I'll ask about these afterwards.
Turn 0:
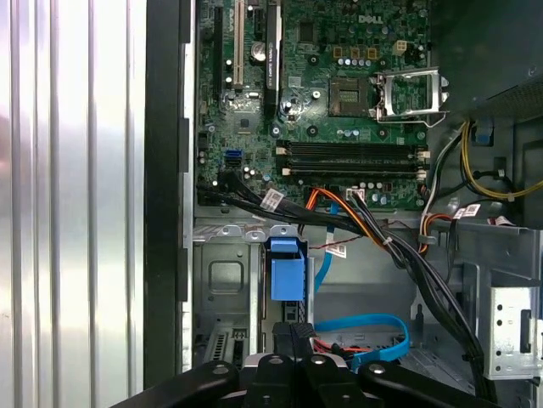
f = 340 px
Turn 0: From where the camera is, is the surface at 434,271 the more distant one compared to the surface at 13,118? No.
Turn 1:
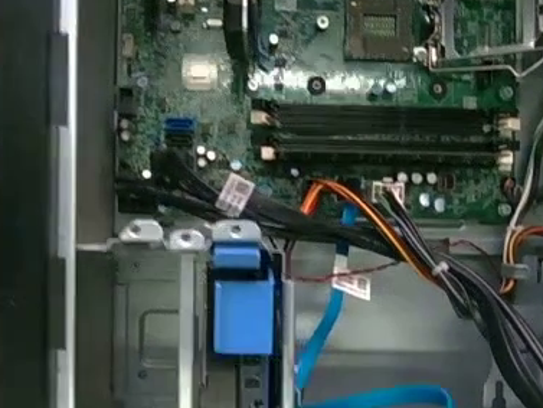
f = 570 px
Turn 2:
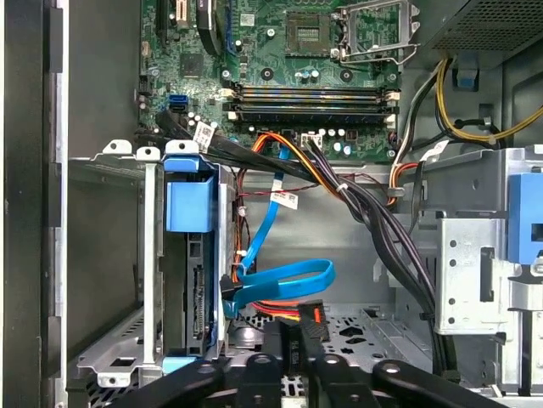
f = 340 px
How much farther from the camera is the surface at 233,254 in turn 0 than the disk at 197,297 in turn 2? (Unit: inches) 7.2 inches.
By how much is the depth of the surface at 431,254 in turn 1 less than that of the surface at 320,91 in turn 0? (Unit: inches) 2.4 inches.
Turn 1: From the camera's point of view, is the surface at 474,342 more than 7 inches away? Yes.
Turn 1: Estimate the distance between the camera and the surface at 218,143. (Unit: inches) Approx. 13.8 inches.
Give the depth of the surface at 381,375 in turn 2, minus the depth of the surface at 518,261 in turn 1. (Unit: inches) -9.1 inches.
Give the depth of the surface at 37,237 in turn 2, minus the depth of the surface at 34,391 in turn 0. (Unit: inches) -7.9 inches.
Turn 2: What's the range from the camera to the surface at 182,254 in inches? Approx. 7.2 inches.
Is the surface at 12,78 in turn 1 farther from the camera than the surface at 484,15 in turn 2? No.
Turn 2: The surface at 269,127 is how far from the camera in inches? Approx. 12.2 inches.
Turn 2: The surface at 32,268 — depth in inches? Approx. 6.3 inches.
